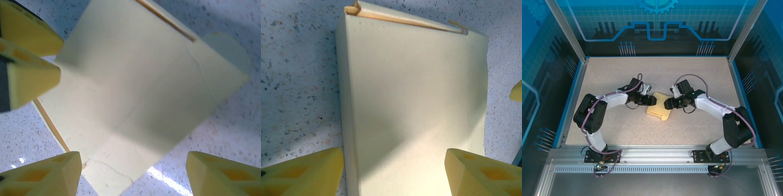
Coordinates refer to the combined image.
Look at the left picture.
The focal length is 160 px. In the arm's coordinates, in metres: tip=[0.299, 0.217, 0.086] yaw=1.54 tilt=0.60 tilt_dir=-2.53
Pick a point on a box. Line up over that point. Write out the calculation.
Box: at (134, 82)
Where the gripper would land: (148, 145)
Gap right in the picture ≈ -0.011 m
Gap up in the picture ≈ 0.049 m
Picture right, in the arm's axes = (cos(yaw), sin(yaw)) = (cos(1.54), sin(1.54)) = (0.031, 1.000)
Picture up, in the arm's axes = (-sin(yaw), cos(yaw)) = (-1.000, 0.031)
Move = gap right × picture right + gap up × picture up = -0.011 × (0.031, 1.000) + 0.049 × (-1.000, 0.031) = (-0.049, -0.009) m
New position = tip + move = (0.299, 0.217) + (-0.049, -0.009) = (0.250, 0.208) m
Length of the move = √((-0.049)² + (-0.009)²) = 0.050 m
Lined up already (within 0.02 m)? 0.050 ≥ 0.02, so no
